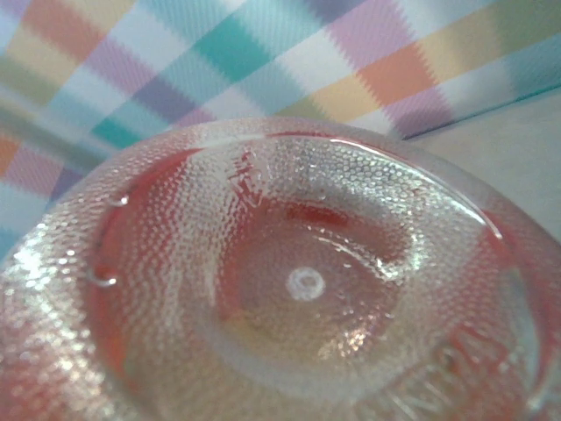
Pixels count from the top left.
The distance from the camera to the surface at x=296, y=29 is 46.5 cm.
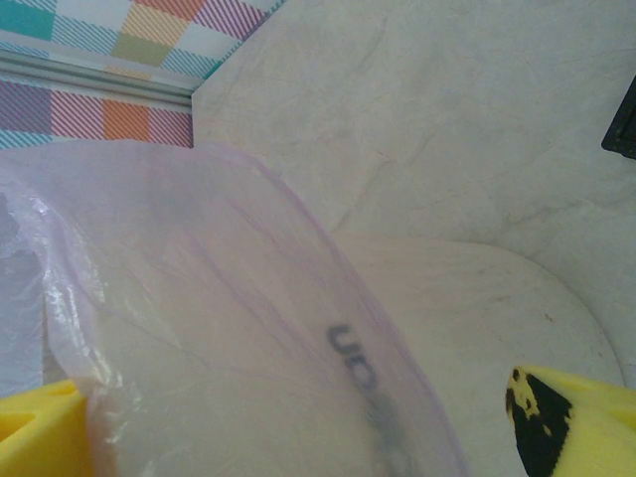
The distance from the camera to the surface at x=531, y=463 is 8.4 cm.
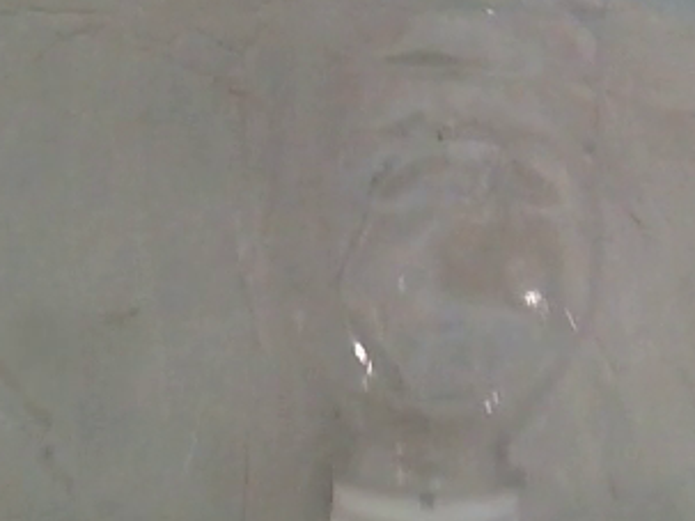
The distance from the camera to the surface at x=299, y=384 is 17.1 cm.
